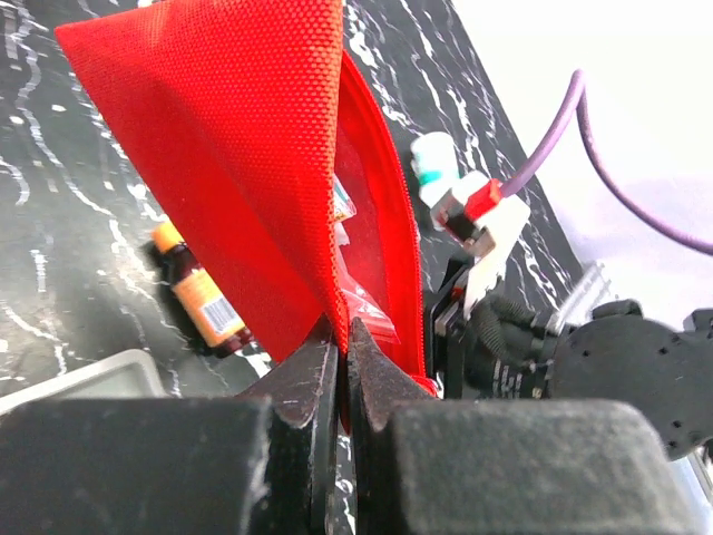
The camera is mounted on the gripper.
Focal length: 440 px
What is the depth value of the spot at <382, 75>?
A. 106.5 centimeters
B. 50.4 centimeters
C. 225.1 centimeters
B
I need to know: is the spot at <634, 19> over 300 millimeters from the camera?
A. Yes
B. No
A
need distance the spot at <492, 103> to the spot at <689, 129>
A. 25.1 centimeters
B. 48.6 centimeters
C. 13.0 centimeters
A
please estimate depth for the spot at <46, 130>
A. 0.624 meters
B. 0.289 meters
B
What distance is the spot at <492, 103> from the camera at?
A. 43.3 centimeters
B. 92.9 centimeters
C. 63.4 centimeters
C
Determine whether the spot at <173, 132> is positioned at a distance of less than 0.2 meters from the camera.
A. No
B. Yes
B
